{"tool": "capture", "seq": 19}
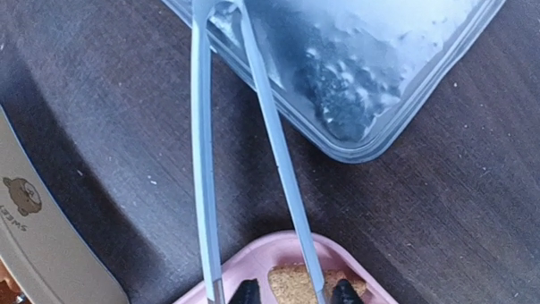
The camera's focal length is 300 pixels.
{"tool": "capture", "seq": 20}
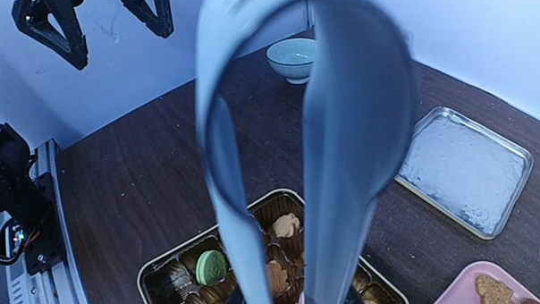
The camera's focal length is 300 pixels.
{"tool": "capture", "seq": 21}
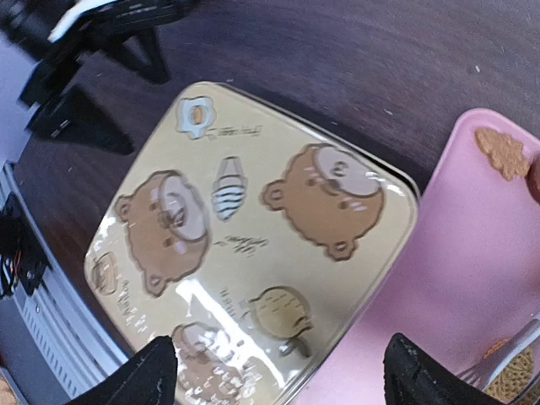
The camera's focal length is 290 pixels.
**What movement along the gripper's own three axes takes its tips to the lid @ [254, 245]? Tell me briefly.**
Estimate: 1.3 centimetres left, 0.1 centimetres up and 7.3 centimetres forward.

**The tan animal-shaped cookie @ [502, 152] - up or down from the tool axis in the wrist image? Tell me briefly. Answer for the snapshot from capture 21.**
Move the hand up.

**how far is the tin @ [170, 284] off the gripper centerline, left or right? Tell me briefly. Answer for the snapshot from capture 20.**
Maybe 11.7 centimetres left.

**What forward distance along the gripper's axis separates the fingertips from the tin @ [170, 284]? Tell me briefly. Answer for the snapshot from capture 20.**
About 10.7 centimetres, forward only.

